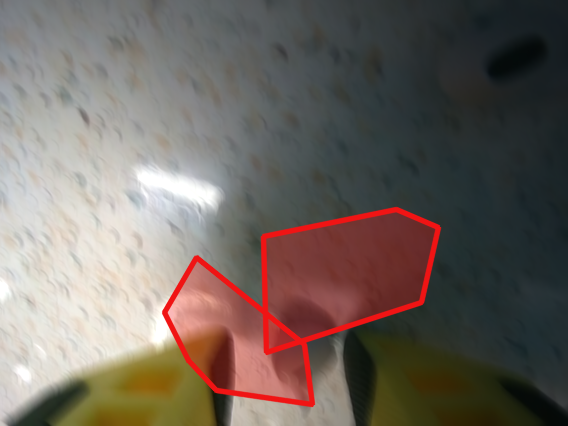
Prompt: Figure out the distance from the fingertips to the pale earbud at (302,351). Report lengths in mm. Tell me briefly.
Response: I estimate 5 millimetres.

